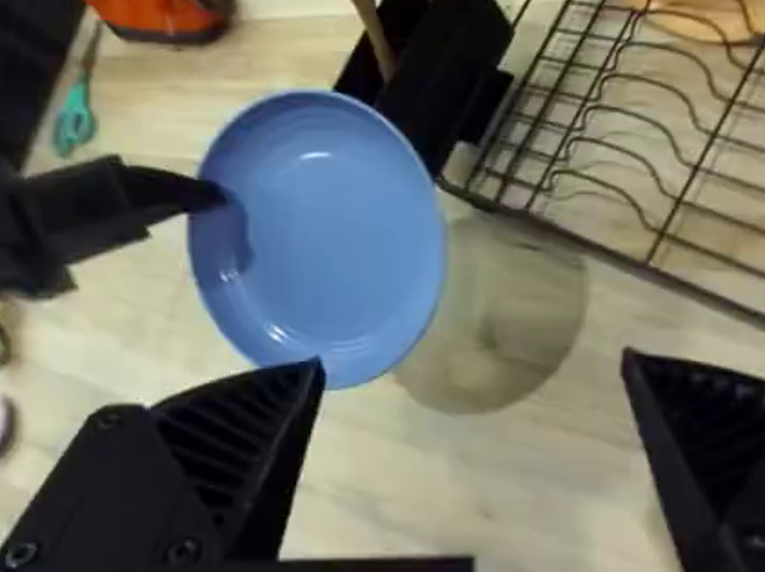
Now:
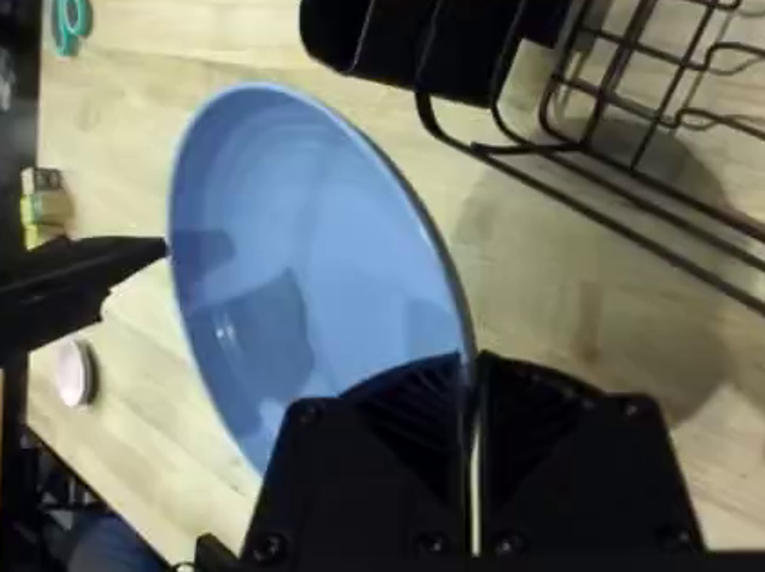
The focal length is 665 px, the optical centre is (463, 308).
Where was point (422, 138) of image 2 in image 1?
hidden
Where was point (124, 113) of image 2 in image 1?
hidden
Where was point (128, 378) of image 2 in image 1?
[53, 425]
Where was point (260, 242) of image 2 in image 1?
[317, 180]
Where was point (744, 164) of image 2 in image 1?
[588, 217]
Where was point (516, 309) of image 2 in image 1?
[439, 318]
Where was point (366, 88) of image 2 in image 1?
hidden
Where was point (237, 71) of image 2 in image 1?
hidden
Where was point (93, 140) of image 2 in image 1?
hidden
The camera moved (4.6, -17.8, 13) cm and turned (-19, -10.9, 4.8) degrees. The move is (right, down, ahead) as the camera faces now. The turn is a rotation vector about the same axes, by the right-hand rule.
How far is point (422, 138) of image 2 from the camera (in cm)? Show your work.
Match in image 1: hidden, so can't triangulate
Depth ≈ 43.6 cm
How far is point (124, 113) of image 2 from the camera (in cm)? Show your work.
Match in image 1: hidden, so can't triangulate
Depth ≈ 68.1 cm
